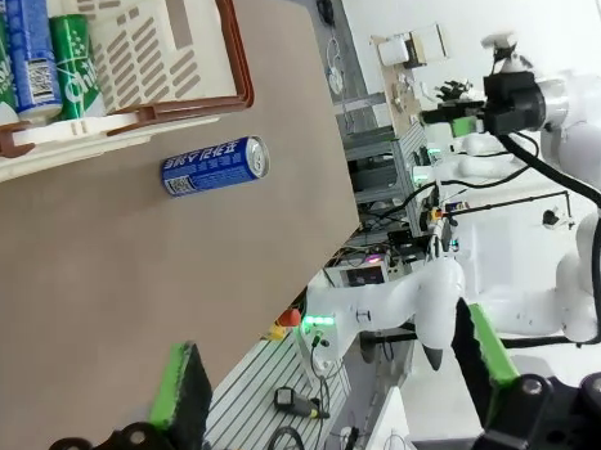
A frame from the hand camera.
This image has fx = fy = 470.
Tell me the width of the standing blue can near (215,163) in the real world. 5.1 centimetres
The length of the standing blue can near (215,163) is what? 14.1 centimetres
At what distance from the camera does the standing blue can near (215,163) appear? 53.6 centimetres
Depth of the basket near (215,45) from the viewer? 38.1 centimetres
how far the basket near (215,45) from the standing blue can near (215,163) 18.1 centimetres
